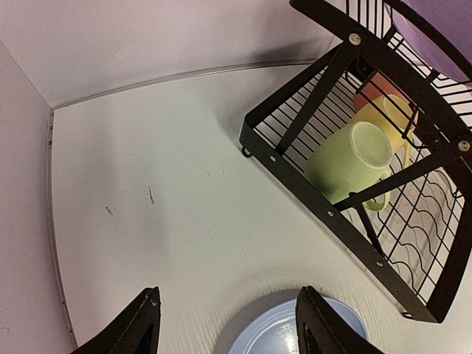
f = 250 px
Which side of the image, right or left, is farther from the yellow mug at (x=369, y=114)? Left.
For a narrow frame that holds only half the photo, left or right, which half should go in so the yellow mug at (x=369, y=114) is included? Right.
Would you need to add to the green mug at (x=351, y=161)'s x-coordinate to reach the centre's x? No.
